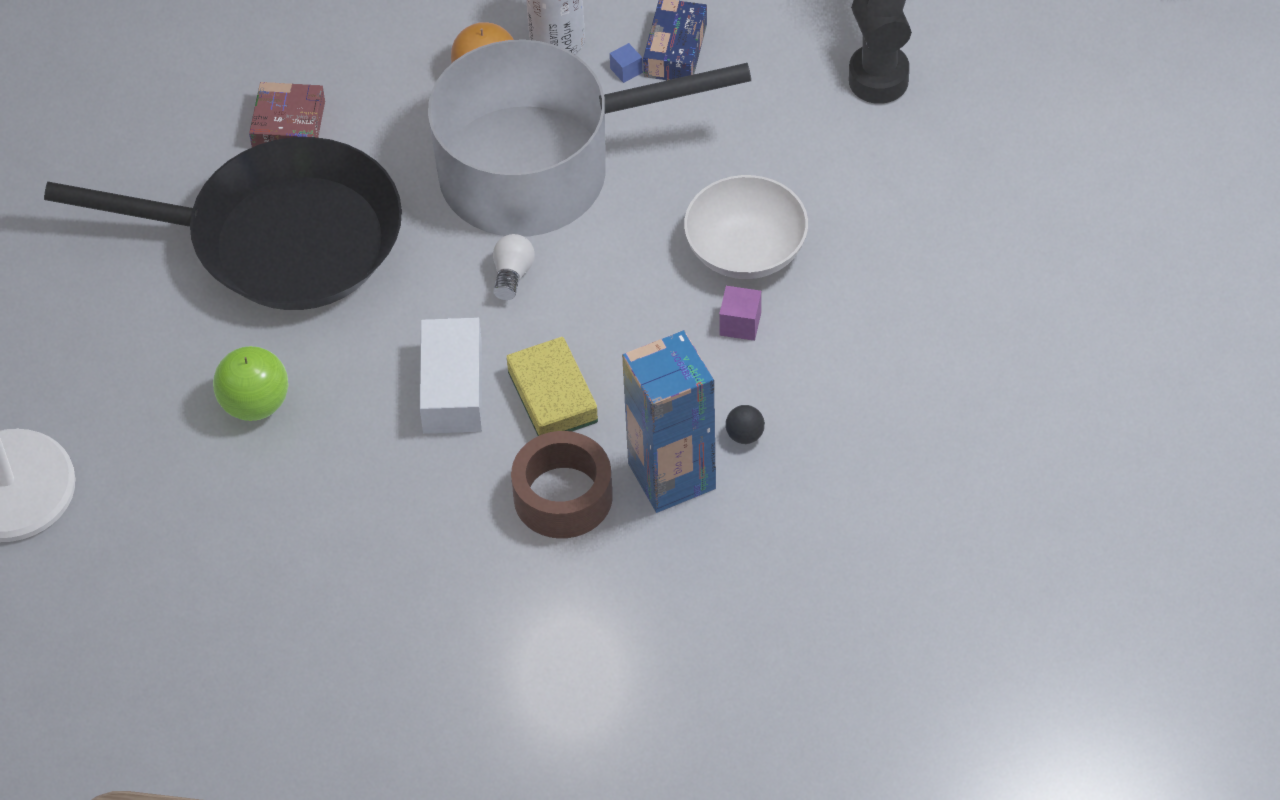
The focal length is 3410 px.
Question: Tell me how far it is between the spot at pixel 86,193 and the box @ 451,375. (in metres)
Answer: 0.49 m

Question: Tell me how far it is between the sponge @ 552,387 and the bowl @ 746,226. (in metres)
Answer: 0.32 m

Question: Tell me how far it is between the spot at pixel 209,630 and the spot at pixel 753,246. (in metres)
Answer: 0.77 m

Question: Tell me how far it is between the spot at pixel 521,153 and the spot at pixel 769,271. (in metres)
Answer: 0.35 m

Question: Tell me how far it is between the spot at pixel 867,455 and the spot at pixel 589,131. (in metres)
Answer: 0.55 m

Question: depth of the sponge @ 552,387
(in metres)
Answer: 3.72 m

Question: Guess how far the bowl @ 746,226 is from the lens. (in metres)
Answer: 3.88 m

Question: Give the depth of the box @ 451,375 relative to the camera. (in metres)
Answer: 3.72 m

